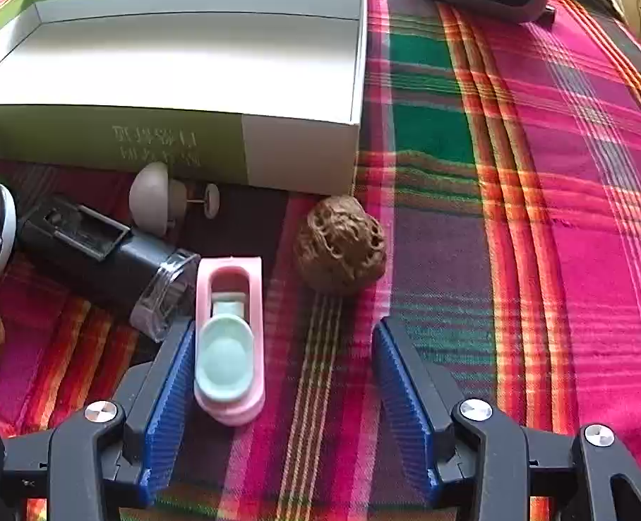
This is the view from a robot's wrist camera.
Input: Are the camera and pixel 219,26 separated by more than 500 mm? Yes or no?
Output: No.
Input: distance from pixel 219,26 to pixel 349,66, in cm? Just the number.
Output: 8.7
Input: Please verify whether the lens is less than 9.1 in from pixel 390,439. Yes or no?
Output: Yes.
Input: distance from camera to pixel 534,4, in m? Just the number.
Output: 0.232
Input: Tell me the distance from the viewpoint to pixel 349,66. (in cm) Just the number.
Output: 20.6
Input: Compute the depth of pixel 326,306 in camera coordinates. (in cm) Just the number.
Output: 13.7
